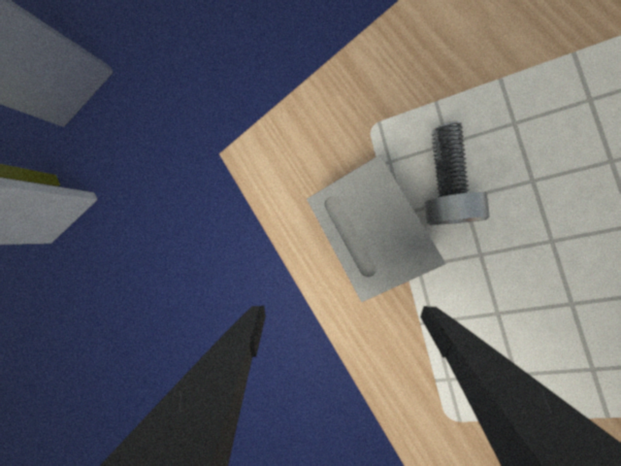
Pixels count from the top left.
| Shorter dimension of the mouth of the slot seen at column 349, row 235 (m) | 0.011 |
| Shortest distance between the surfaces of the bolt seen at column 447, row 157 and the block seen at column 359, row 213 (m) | 0.008 |
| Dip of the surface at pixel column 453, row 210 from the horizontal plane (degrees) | 22 |
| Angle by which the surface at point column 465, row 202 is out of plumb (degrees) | 89 |
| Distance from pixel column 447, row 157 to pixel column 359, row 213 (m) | 0.073 |
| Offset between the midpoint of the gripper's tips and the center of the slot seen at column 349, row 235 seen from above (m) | 0.038 |
